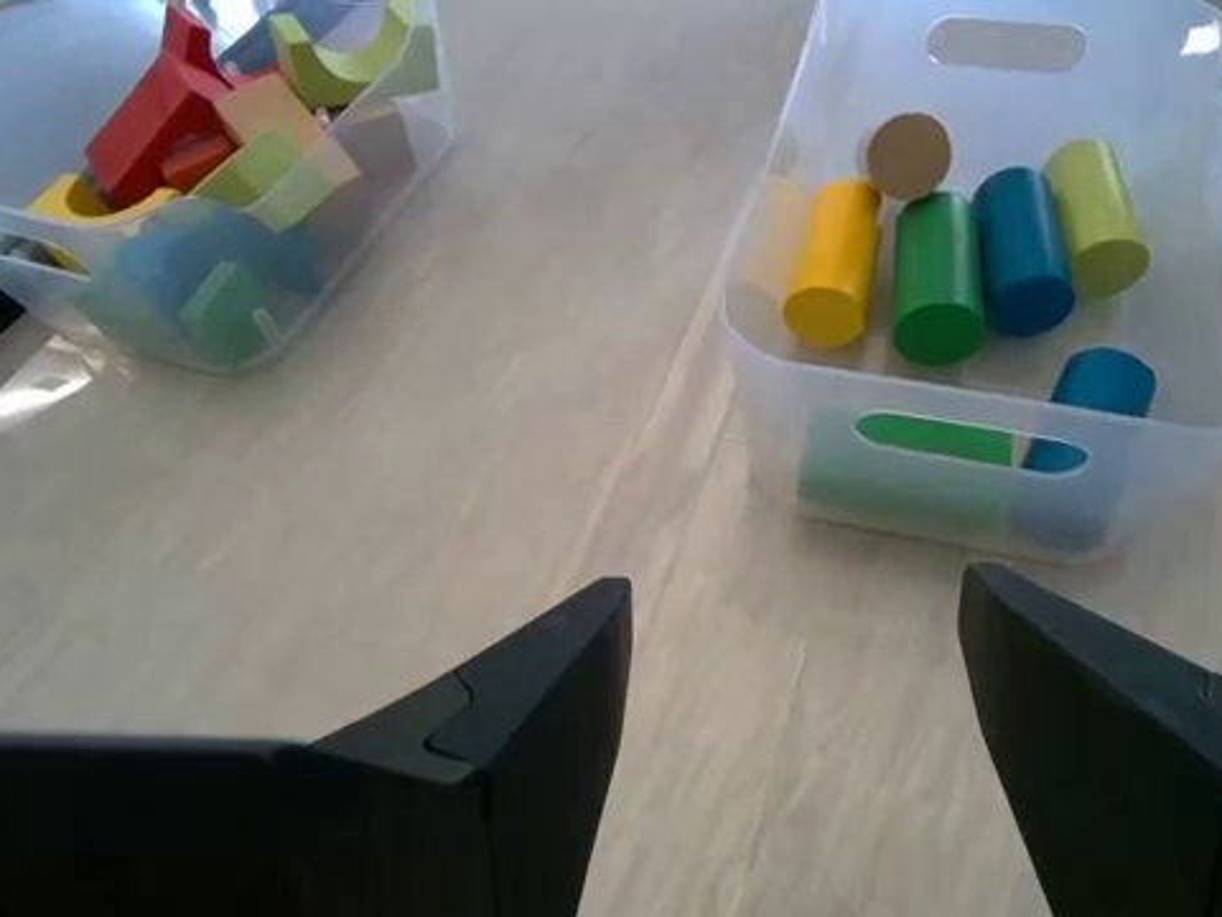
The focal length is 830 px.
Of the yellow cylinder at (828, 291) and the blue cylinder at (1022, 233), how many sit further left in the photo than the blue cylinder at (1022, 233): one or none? one
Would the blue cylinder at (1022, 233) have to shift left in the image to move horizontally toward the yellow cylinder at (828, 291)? yes
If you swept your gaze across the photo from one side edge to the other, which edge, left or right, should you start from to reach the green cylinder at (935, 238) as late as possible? left
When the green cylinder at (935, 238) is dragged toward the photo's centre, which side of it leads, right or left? left
